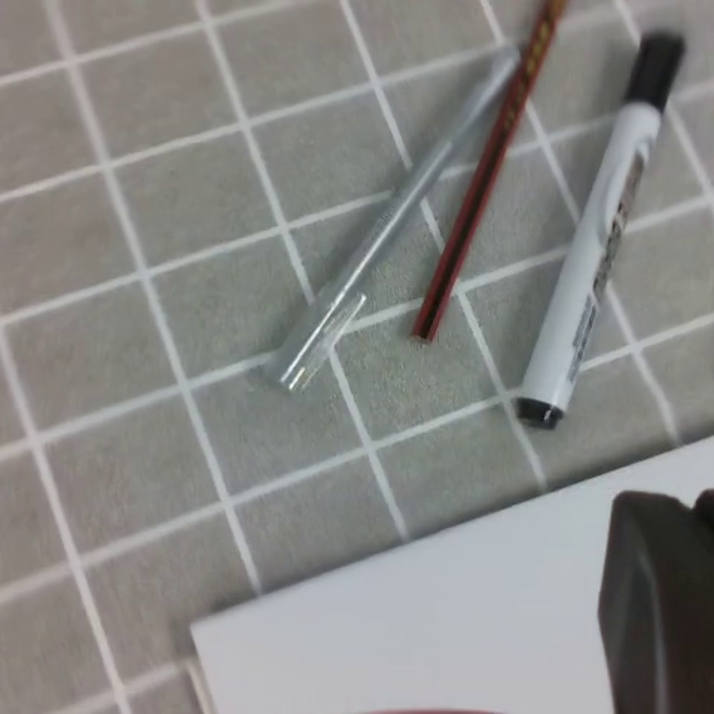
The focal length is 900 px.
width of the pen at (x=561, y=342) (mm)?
14 mm

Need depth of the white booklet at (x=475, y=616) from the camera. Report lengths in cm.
28.2 cm

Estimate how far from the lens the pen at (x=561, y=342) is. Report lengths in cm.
29.2 cm

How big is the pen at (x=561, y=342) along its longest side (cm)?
14.9 cm

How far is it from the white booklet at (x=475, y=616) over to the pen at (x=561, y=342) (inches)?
3.6 in

